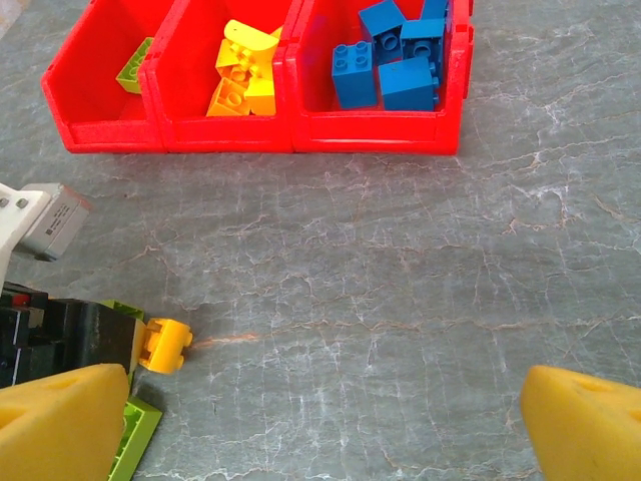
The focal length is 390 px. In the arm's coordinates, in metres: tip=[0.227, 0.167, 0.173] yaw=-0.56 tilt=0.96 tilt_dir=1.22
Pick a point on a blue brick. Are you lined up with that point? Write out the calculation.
Blue brick: pixel (353, 62)
Spot straight below the gripper: (404, 416)
Offset right in the picture ~ -0.011 m
Offset up in the picture ~ 0.254 m
Picture right, in the arm's axes = (cos(yaw), sin(yaw)) = (cos(-0.56), sin(-0.56)) = (0.847, -0.531)
Picture up, in the arm's axes = (-sin(yaw), cos(yaw)) = (0.531, 0.847)
Move = offset right * picture right + offset up * picture up = -0.011 * (0.847, -0.531) + 0.254 * (0.531, 0.847) = (0.126, 0.221) m
New position = tip + move = (0.227, 0.167) + (0.126, 0.221) = (0.353, 0.388) m
Length of the move = sqrt(0.126**2 + 0.221**2) = 0.254 m
Lined up (within 0.02 m)? 0.254 >= 0.02, so no
